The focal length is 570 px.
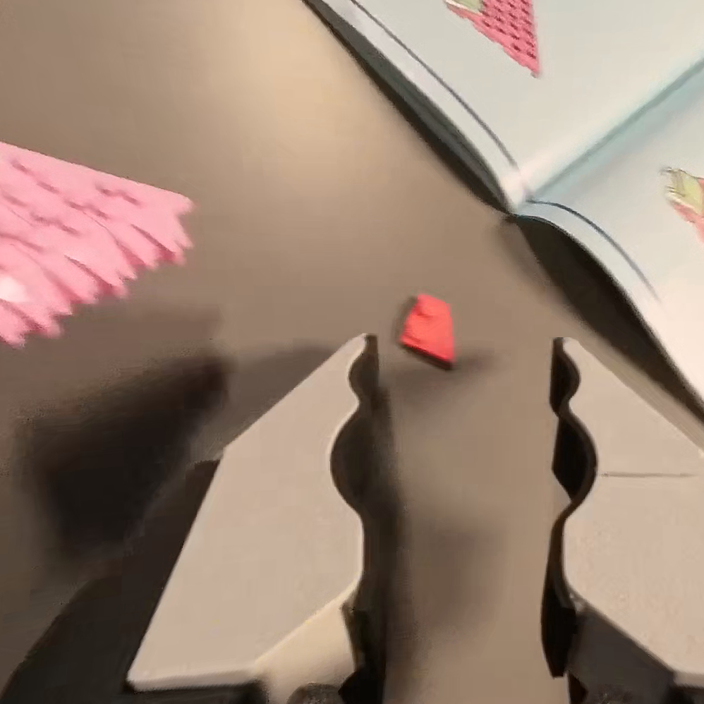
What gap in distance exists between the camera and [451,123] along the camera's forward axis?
17.6 cm

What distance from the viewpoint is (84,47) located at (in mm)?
204

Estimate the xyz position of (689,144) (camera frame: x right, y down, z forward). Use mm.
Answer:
(106, -64, 163)

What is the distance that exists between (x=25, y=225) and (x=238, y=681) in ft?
0.36

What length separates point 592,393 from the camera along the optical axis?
0.10 m

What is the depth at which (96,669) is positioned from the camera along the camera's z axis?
2.69 inches

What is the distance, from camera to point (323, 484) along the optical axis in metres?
0.09

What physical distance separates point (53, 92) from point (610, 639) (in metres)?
0.21

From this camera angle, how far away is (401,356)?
0.17 metres

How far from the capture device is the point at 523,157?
0.571ft

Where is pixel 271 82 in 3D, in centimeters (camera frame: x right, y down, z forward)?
(-2.1, -8.4, 19.8)

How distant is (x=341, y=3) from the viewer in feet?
0.65

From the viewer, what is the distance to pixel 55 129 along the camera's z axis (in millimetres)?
196

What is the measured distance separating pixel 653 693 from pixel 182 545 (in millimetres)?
63

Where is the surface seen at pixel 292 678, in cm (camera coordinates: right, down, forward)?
(-0.6, 3.8, 6.6)
